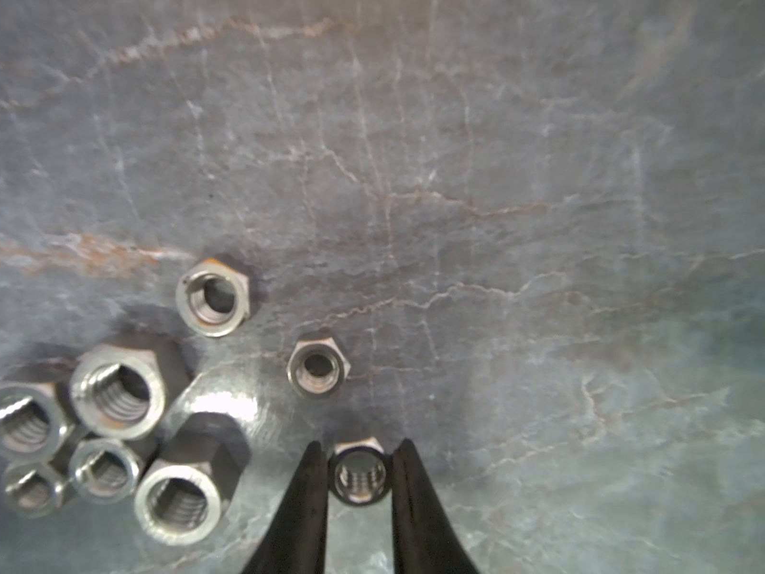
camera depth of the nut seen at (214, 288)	4 inches.
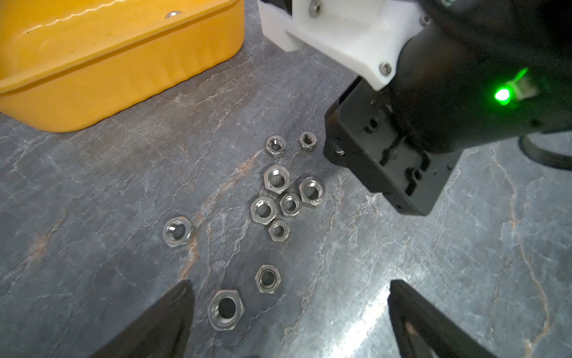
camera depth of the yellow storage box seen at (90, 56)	5 inches.
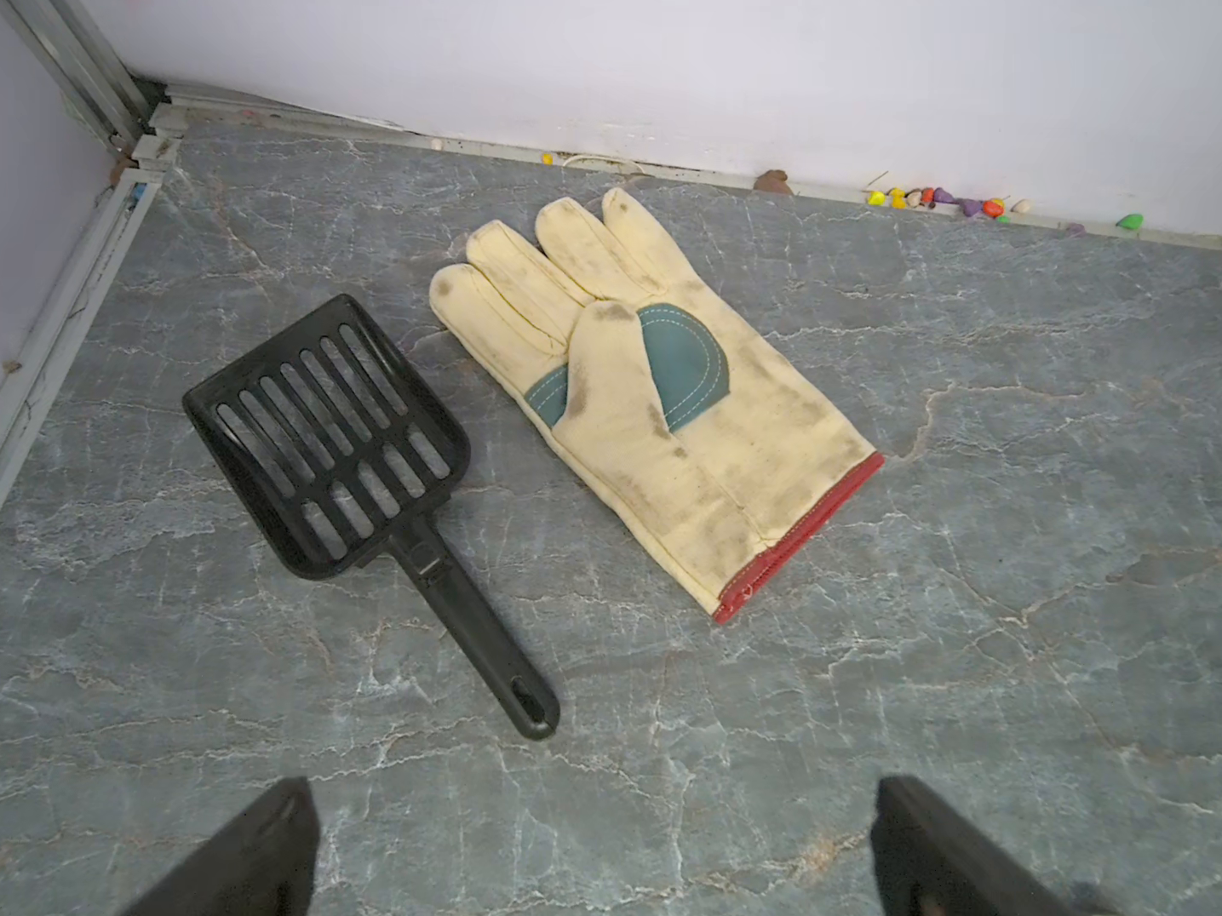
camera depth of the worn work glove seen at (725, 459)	12 inches.
